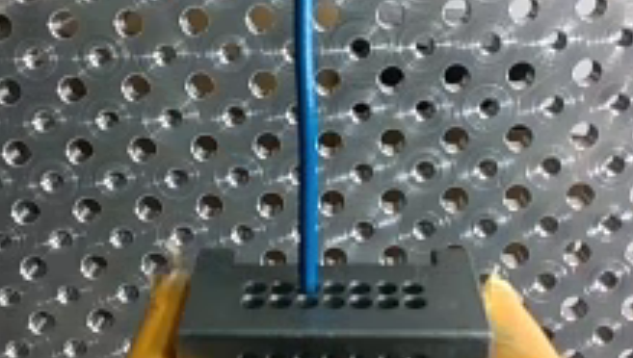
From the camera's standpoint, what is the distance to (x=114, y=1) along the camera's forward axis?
0.26 meters

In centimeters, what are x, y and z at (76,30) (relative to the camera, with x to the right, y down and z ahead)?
(-7.3, -4.6, 26.7)

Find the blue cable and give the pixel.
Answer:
(310, 41)

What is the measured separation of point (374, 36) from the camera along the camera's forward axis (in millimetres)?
266

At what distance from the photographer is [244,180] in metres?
0.28

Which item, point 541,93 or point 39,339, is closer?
point 541,93

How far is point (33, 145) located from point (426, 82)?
12.6 cm

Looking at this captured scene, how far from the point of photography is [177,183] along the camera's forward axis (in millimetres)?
283

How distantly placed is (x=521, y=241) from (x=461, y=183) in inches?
1.13

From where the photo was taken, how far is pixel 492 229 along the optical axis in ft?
0.94

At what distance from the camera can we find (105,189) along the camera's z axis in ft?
0.93

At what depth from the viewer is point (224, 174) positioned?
0.28m

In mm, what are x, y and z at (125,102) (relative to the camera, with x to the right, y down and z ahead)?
(-60, -24, 274)

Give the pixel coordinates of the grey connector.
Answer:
(333, 316)

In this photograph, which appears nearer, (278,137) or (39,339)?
(278,137)

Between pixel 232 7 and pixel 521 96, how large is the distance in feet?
0.31

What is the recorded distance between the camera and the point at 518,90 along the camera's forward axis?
0.27 meters

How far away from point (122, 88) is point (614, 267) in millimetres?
170
